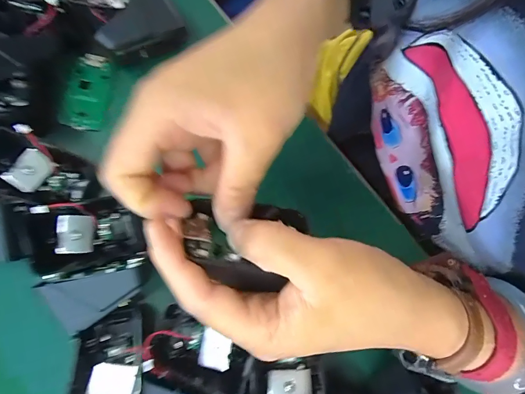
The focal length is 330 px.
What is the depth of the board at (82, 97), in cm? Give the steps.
Edges: (99, 55), (76, 129)
Physical size ≈ 6.4 cm
Apparent size = √((99 − 76)² + (129 − 55)²) = 77 px
Distance from the camera = focal length × physical size ÷ apparent size = 330 × 6.4 ÷ 77 = 27.4 cm
